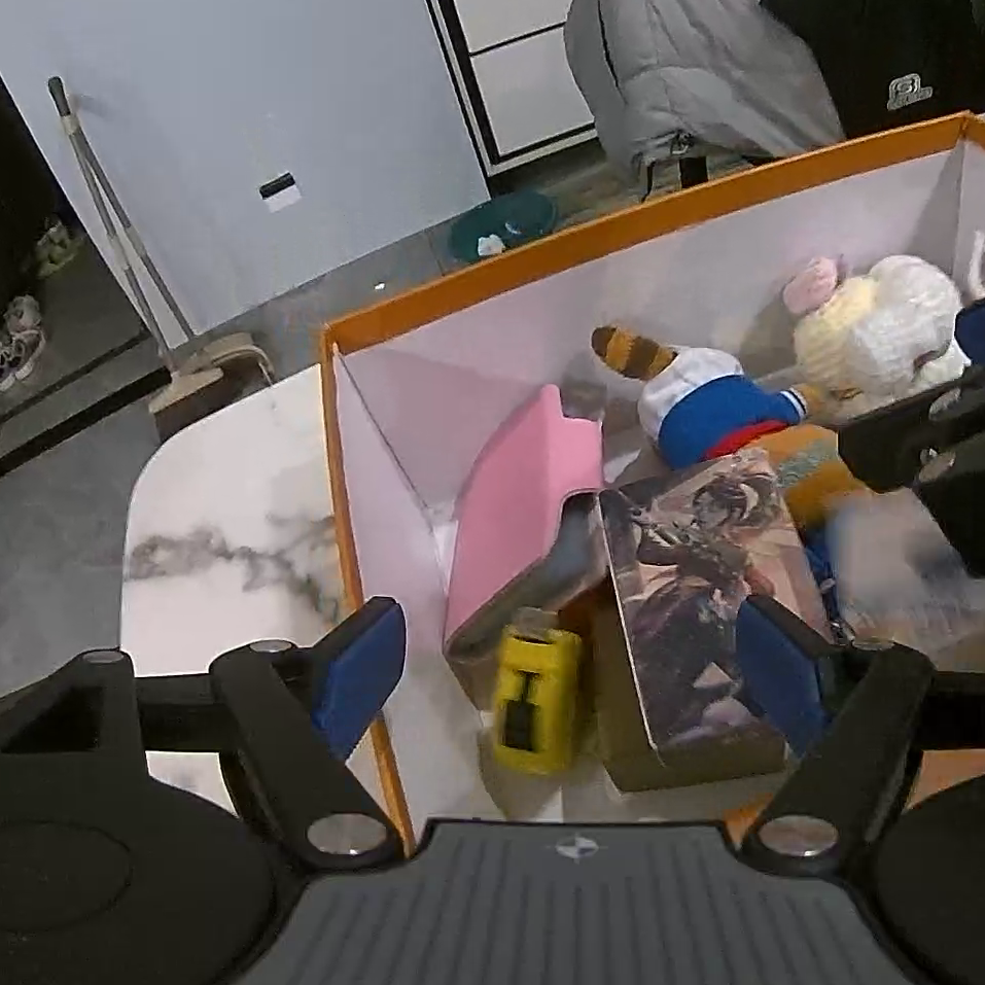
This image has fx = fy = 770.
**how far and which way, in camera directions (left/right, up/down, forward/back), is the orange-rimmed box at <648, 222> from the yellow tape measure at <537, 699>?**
40 millimetres right, 164 millimetres up and 63 millimetres forward

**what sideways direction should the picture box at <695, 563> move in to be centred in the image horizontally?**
Left

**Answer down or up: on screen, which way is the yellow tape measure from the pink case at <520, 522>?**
Down

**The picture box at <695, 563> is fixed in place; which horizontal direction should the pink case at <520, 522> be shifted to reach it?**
Right

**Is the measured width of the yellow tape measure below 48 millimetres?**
Yes

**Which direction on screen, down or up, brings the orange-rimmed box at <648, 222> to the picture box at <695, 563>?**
Down

